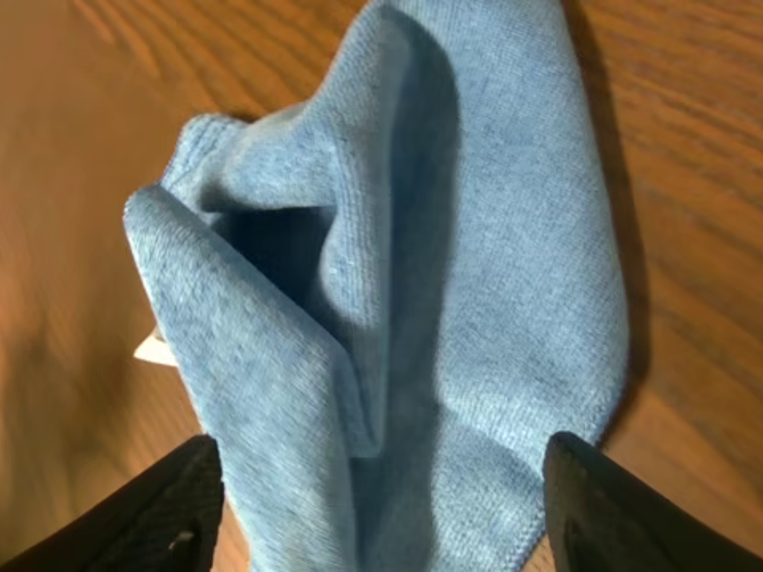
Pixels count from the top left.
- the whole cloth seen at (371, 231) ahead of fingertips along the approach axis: 9.3 centimetres
